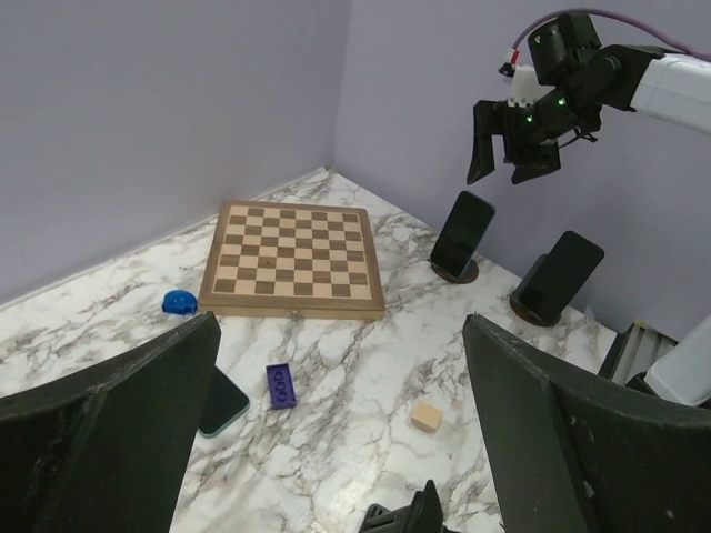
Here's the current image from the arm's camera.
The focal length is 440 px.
Suppose a straight sweep across the picture passes the purple brick @ <282, 393> and then the phone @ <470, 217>. Does it end on the left or right side?

Right.

With pixel x growing to the right, is the x of the purple brick @ <282, 393> minus the x of the phone positive or negative?

Negative.

